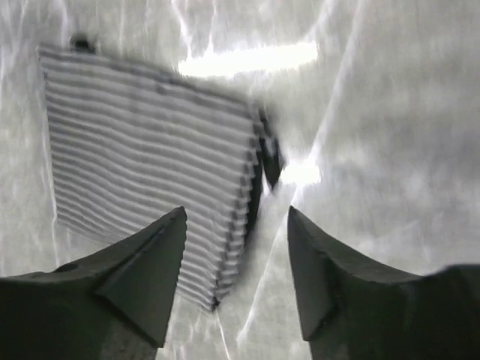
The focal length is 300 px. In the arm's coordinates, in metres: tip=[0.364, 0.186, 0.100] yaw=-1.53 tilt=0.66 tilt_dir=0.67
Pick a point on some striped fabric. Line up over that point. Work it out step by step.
Striped fabric: at (147, 142)
Where the gripper would land: (288, 166)
Gap right in the image ~ -0.134 m
Gap up in the image ~ 0.005 m
Image right, in the arm's axes = (cos(yaw), sin(yaw)) = (cos(-1.53), sin(-1.53)) = (0.041, -0.999)
Image up, in the arm's axes = (-sin(yaw), cos(yaw)) = (0.999, 0.041)
Move = gap right * image right + gap up * image up = -0.134 * (0.041, -0.999) + 0.005 * (0.999, 0.041) = (0.000, 0.134) m
Target = tip + move = (0.364, 0.186) + (0.000, 0.134) = (0.364, 0.320) m
Length of the move = sqrt(0.000**2 + 0.134**2) = 0.134 m
Lined up already (within 0.02 m)? 0.134 >= 0.02, so no
